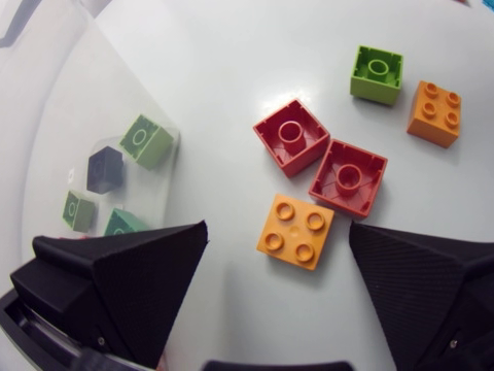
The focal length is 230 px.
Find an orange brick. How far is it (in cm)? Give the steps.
Location: (294, 232)
Opposite edges: (285, 261), (305, 202)
Span in the image = √((305 − 285)² + (261 − 202)²) = 62 px
True span ≈ 3.1 cm
Depth = focal length × true span / span in the image = 230 × 3.1 / 62 = 11.5 cm
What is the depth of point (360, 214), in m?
0.10
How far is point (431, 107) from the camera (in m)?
0.11
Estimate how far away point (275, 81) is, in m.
0.17
